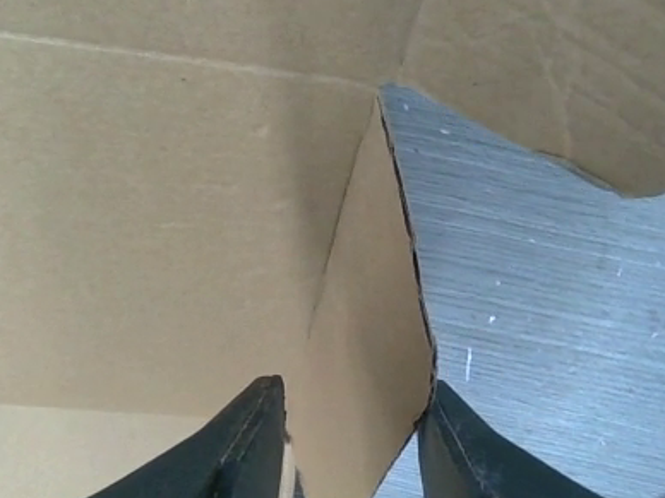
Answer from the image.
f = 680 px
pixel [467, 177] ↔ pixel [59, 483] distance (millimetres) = 258
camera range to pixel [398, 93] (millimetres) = 319
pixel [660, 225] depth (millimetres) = 306
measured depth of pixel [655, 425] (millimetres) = 311
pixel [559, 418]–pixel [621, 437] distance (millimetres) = 31
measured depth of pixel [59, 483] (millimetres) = 342
